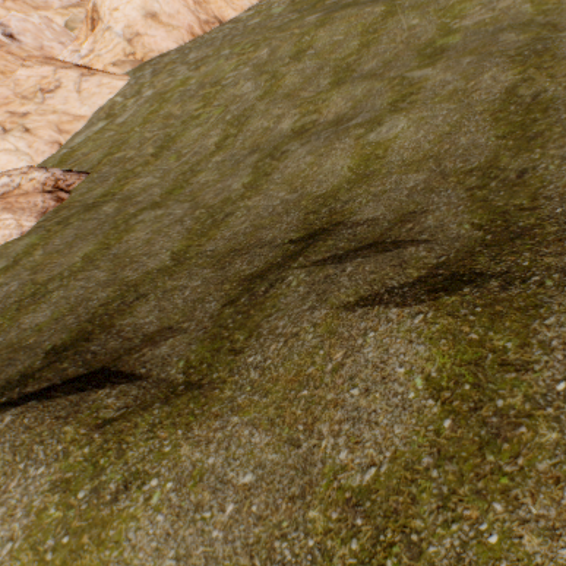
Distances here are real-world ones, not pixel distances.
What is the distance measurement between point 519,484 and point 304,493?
1.73 metres

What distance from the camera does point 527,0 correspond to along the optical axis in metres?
14.3

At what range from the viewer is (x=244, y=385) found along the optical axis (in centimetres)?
537

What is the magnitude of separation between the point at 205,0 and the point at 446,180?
30132 mm

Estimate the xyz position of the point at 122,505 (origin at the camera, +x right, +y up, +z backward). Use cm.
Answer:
(-147, -206, -479)

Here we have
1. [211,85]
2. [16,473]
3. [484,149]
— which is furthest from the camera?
[211,85]

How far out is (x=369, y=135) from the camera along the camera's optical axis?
11.0m

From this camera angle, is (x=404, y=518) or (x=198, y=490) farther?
(x=198, y=490)

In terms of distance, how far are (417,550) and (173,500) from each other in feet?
7.60

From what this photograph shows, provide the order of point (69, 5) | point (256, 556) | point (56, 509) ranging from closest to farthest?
point (256, 556) < point (56, 509) < point (69, 5)

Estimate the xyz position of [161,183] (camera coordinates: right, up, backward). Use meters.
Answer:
(-3.76, 3.21, -15.21)

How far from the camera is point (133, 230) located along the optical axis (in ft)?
41.4

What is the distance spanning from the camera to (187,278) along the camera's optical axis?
8.95 metres

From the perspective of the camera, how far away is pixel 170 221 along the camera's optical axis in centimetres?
1214

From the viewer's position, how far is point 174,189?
46.9 ft

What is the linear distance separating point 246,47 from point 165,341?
1899 centimetres

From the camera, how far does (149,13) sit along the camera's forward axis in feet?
96.8

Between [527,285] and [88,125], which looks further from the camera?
[88,125]

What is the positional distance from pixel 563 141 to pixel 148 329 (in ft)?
24.2

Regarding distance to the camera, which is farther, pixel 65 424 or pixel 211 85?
pixel 211 85

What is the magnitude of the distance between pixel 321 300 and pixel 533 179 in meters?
3.86

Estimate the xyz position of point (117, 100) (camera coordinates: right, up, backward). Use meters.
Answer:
(-8.29, 9.42, -24.47)

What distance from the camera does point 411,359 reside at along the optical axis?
4.36 metres
